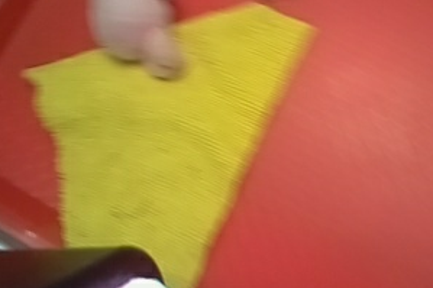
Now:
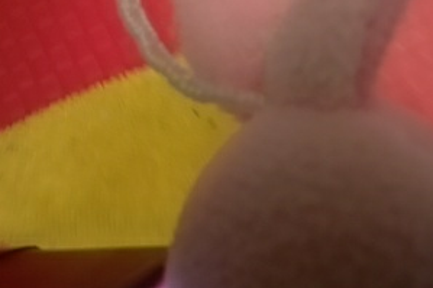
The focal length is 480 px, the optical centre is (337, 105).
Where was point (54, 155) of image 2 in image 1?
[103, 71]
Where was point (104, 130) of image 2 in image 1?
[139, 60]
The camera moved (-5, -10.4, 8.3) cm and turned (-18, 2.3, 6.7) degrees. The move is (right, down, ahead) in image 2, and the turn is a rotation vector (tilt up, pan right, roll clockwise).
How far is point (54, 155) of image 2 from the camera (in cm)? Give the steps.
In image 1: (103, 71)
Lens distortion: too large to triangulate
Depth ≈ 16.9 cm
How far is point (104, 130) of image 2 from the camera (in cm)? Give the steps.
In image 1: (139, 60)
Lens distortion: small
Without the rotation = (139, 60) rotated by (18, -2.3, -6.7) degrees = (86, -76)
Disparity in y = -76 − 130 = -206 px
Pixels from centre = -76 − 105 = -181 px
Depth = (focal length × move down − pixels from centre × move ahead) / disparity = (480 × (-10.4) − (-181) × 8.3) / (-206) = (-4992 − (-1502.3)) / (-206) = -3489.7 / (-206) = 16.9 cm
